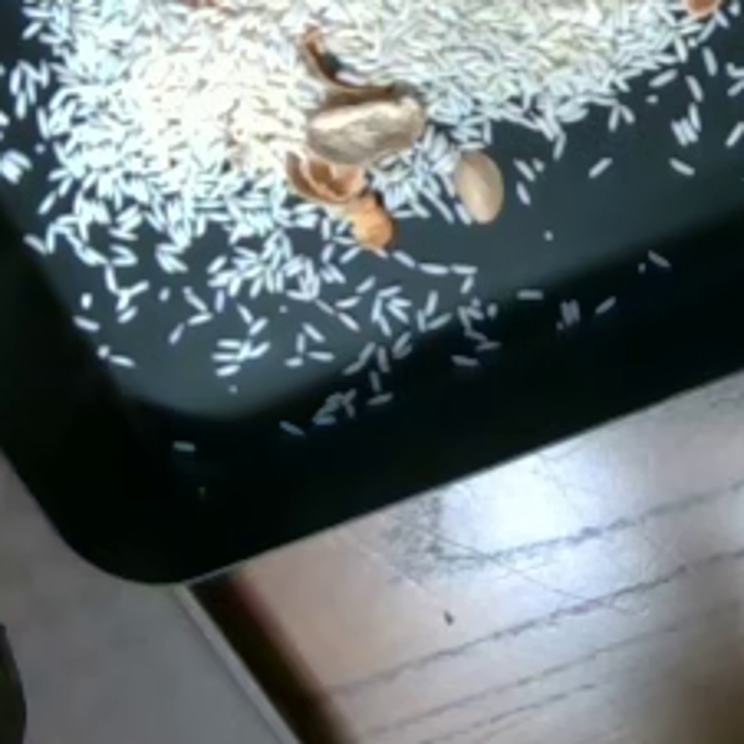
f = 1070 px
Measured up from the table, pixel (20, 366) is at 2 centimeters.
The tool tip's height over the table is 18 centimeters.
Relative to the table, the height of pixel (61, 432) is 2 centimeters.
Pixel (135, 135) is 0 centimeters above the table.
